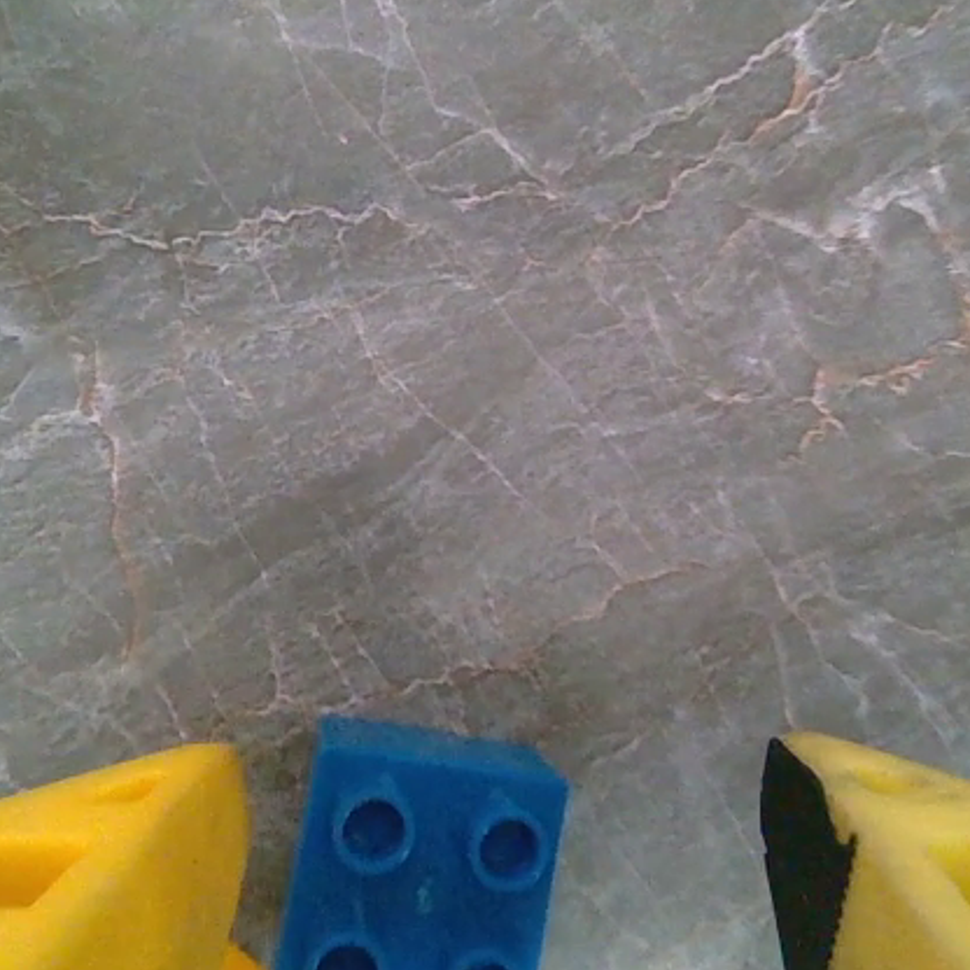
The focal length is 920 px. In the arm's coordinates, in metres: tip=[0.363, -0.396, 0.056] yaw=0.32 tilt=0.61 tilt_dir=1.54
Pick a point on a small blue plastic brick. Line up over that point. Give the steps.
Small blue plastic brick: pixel (418, 903)
Going straight down, the gripper lands at: (464, 747)
Gap right in the picture: about -0.007 m
Gap up in the picture: about -0.017 m
Picture right, in the arm's axes = (cos(yaw), sin(yaw)) = (cos(0.32), sin(0.32)) = (0.949, 0.315)
Picture up, in the arm's axes = (-sin(yaw), cos(yaw)) = (-0.315, 0.949)
Move = gap right * picture right + gap up * picture up = -0.007 * (0.949, 0.315) + (-0.017) * (-0.315, 0.949) = (-0.001, -0.018) m
Goal = tip + move = (0.363, -0.396) + (-0.001, -0.018) = (0.362, -0.414) m
Distance to move = sqrt((-0.001)^2 + (-0.018)^2) = 0.018 m
Lined up before moving (within 0.02 m)? 0.018 < 0.02, so yes
